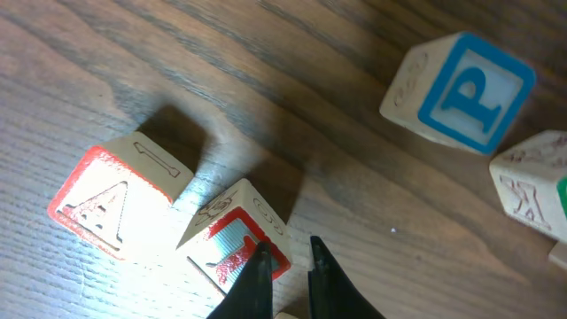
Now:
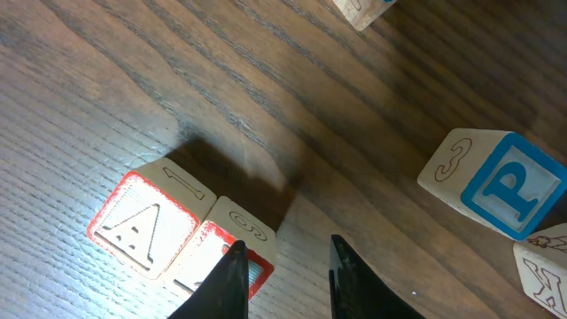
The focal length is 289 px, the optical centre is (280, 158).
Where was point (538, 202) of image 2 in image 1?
[502, 108]
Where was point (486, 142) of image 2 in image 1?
[441, 51]
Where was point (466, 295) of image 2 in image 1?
[447, 224]
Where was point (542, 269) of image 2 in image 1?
[518, 183]
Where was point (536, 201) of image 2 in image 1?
[500, 107]
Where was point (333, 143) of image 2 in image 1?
[283, 85]
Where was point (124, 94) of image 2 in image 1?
[44, 64]
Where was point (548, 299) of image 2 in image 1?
[527, 212]
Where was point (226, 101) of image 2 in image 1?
[158, 55]
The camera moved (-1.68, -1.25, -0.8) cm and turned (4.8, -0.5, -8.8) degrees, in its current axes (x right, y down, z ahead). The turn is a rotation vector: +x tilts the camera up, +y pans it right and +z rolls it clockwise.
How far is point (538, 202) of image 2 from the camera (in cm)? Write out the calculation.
Same point in image 1: (502, 108)
Lens distortion: small
Corrected for the turn = (502, 108) rotated by (-4.8, 0.5, 8.8) degrees = (508, 167)
Parallax in y = 167 − 202 = -35 px
Pixels from centre = 167 − 158 = 9 px
Depth = (focal length × move down − pixels from centre × move ahead) / parallax = (289 × (-1.25) − 9 × (-0.8)) / (-35) = (-361.25 − (-7.2)) / (-35) = -354.05 / (-35) = 10.1 cm
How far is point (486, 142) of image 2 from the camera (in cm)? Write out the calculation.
Same point in image 1: (441, 51)
Lens distortion: small
Corrected for the turn = (441, 51) rotated by (-4.8, 0.5, 8.8) degrees = (453, 102)
Parallax in y = 102 − 142 = -40 px
Pixels from centre = 102 − 158 = -56 px
Depth = (focal length × move down − pixels from centre × move ahead) / parallax = (289 × (-1.25) − (-56) × (-0.8)) / (-40) = (-361.25 − 44.8) / (-40) = -406.05 / (-40) = 10.2 cm
